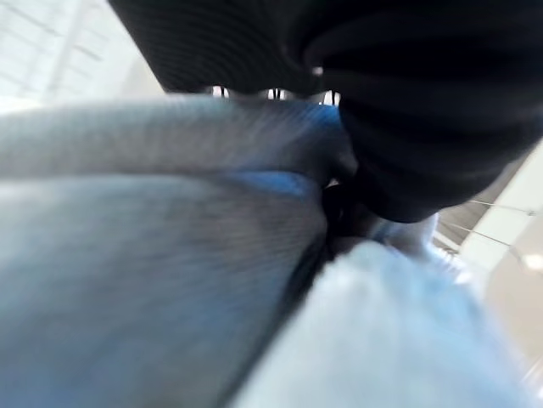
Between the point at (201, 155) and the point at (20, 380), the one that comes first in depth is the point at (20, 380).
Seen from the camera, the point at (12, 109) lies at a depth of 4.9 centimeters.
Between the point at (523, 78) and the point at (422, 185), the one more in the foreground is the point at (523, 78).
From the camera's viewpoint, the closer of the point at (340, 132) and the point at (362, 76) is the point at (362, 76).
